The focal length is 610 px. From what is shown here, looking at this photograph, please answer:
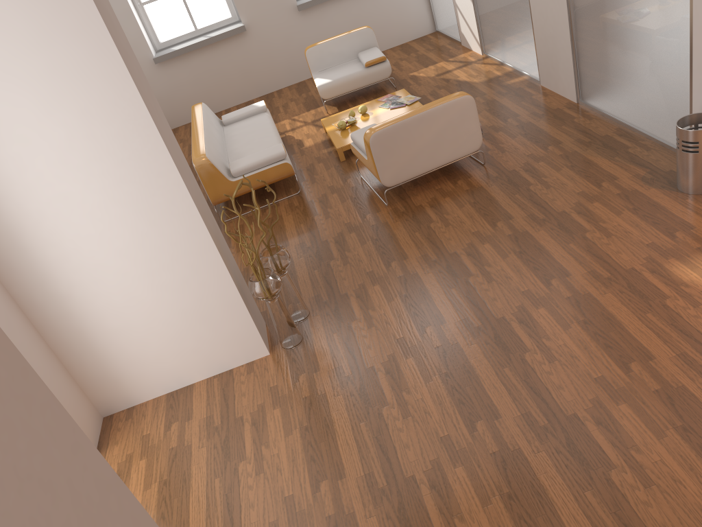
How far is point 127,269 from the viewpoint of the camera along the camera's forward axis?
338 centimetres

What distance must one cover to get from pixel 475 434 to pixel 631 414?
70cm

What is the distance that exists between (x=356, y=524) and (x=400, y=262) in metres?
1.99

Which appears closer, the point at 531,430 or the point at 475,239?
the point at 531,430

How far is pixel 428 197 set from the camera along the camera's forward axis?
4.91 m

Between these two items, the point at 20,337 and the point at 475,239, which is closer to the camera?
the point at 20,337

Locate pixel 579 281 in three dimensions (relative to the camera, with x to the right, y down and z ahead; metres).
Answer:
(1.33, 0.11, 3.55)

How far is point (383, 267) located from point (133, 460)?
6.56 ft

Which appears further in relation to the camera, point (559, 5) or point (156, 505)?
point (559, 5)

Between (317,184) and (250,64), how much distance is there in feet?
12.4

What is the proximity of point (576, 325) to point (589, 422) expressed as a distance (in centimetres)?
66

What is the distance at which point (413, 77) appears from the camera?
296 inches

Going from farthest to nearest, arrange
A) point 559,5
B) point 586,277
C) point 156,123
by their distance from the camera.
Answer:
point 559,5
point 586,277
point 156,123

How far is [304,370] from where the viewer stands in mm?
3633

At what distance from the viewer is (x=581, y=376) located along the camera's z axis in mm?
2977

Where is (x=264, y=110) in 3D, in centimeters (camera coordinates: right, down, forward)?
(-99, -176, 697)

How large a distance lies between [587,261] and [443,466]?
1642 millimetres

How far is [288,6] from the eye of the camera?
8.41 m

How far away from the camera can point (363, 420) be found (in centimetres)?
316

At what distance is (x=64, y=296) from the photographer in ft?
11.1

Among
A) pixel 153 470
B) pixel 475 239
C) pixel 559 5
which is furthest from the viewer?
pixel 559 5

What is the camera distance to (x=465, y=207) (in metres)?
4.62

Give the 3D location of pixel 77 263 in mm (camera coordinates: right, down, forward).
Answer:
(-1486, -2, 3298)
